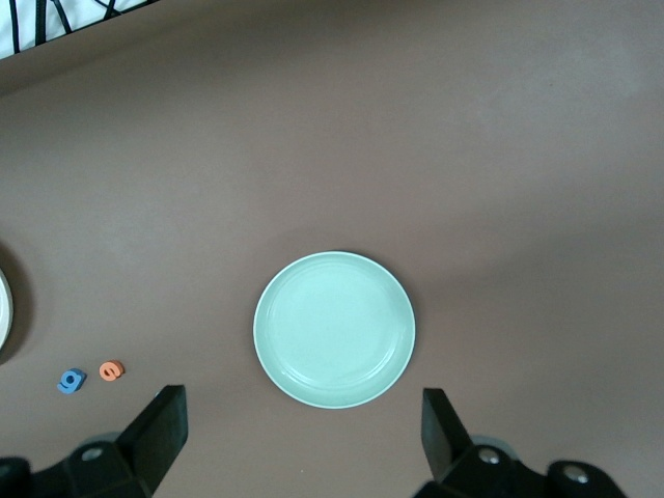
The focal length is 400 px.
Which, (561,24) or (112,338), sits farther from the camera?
(112,338)

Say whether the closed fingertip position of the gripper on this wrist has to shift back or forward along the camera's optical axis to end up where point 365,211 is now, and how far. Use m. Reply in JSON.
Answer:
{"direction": "forward", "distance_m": 0.336}

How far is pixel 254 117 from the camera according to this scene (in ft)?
1.607

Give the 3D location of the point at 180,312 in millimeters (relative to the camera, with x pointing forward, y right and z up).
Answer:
(518, -200, -80)

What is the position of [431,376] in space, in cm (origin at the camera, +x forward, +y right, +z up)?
(52.1, 12.6, -16.3)

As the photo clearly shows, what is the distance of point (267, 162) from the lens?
0.495 meters

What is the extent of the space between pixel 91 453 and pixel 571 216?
540mm

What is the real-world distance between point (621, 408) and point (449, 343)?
0.244m

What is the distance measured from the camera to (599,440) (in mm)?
525

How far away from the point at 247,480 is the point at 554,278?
486mm

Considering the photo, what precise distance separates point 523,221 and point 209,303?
1.347ft

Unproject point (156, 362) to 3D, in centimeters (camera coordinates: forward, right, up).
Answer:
(52.6, -23.5, -14.8)

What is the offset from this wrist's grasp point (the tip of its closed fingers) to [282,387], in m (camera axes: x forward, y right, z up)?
(0.342, -0.055, -0.113)

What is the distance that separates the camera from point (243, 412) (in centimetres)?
53.2

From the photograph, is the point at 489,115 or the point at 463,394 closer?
the point at 489,115

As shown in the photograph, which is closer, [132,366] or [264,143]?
[264,143]

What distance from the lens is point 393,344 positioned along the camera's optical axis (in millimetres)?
508

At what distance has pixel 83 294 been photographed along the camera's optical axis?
1.697ft

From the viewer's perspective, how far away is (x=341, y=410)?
52.9 cm

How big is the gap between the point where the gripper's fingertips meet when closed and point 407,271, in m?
0.360

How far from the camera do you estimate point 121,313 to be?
1.704 ft

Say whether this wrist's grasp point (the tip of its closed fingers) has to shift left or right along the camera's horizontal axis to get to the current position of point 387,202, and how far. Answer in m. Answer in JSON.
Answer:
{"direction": "right", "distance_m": 0.076}

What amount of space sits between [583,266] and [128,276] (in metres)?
0.580

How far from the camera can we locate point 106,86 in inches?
19.24

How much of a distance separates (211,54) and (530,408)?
60.4 centimetres
